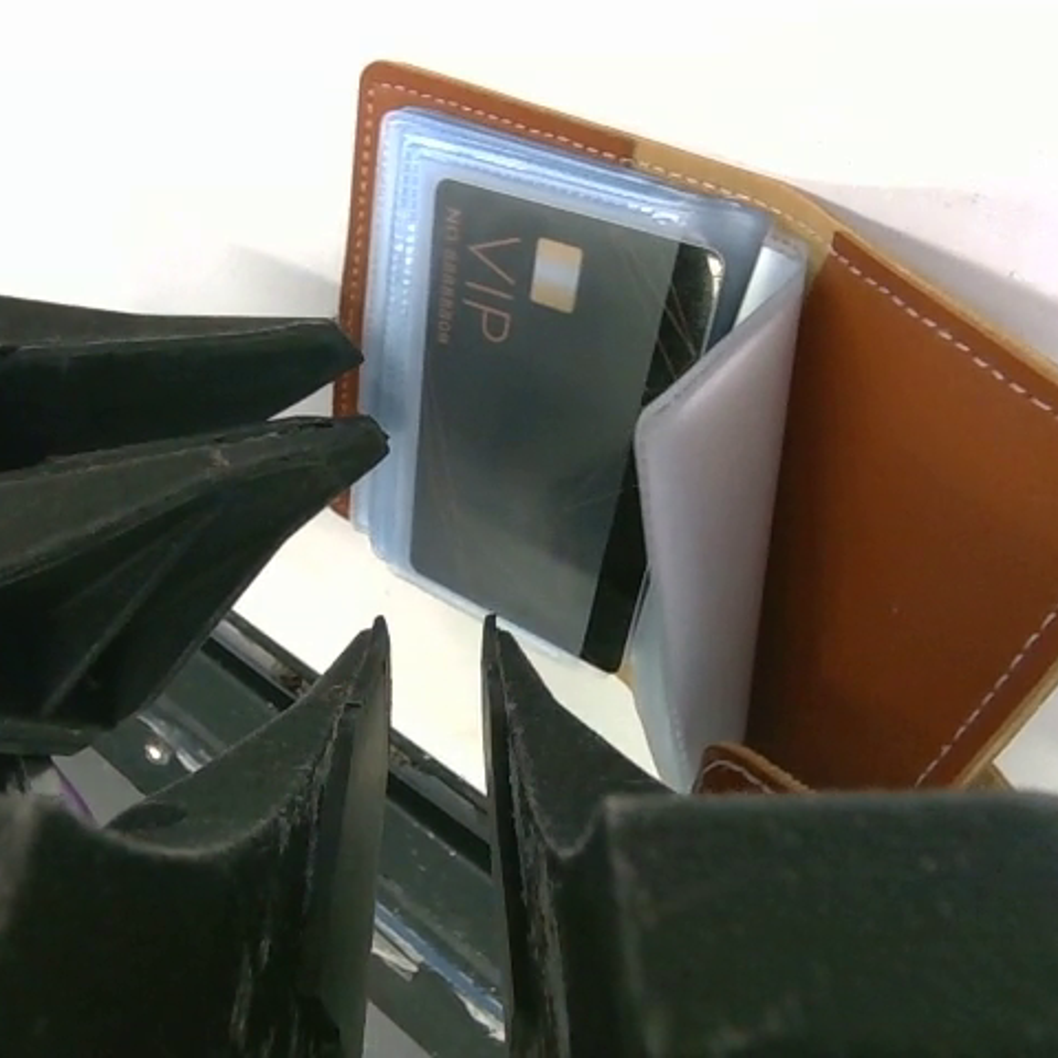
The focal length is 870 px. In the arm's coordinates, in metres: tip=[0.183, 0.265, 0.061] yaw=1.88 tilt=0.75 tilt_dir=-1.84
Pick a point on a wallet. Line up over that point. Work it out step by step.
Wallet: at (957, 516)
Spot straight below the gripper: (541, 570)
Error right in the picture: about 0.069 m
Error up in the picture: about 0.035 m
Picture right, in the arm's axes = (cos(yaw), sin(yaw)) = (cos(1.88), sin(1.88)) = (-0.304, 0.953)
Picture up, in the arm's axes = (-sin(yaw), cos(yaw)) = (-0.953, -0.304)
Move = error right * picture right + error up * picture up = 0.069 * (-0.304, 0.953) + 0.035 * (-0.953, -0.304) = (-0.054, 0.055) m
Goal = tip + move = (0.183, 0.265) + (-0.054, 0.055) = (0.129, 0.320) m
Distance to move = sqrt((-0.054)^2 + 0.055^2) = 0.077 m
Lined up before the move (within 0.02 m)? 0.077 >= 0.02, so no
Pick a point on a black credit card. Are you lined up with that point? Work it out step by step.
Black credit card: at (565, 314)
Spot straight below the gripper: (541, 570)
Error right in the picture: about 0.004 m
Error up in the picture: about 0.052 m
Picture right, in the arm's axes = (cos(yaw), sin(yaw)) = (cos(1.88), sin(1.88)) = (-0.304, 0.953)
Picture up, in the arm's axes = (-sin(yaw), cos(yaw)) = (-0.953, -0.304)
Move = error right * picture right + error up * picture up = 0.004 * (-0.304, 0.953) + 0.052 * (-0.953, -0.304) = (-0.051, -0.012) m
Goal = tip + move = (0.183, 0.265) + (-0.051, -0.012) = (0.132, 0.253) m
Distance to move = sqrt((-0.051)^2 + (-0.012)^2) = 0.052 m
Lined up (within 0.02 m)? 0.052 >= 0.02, so no
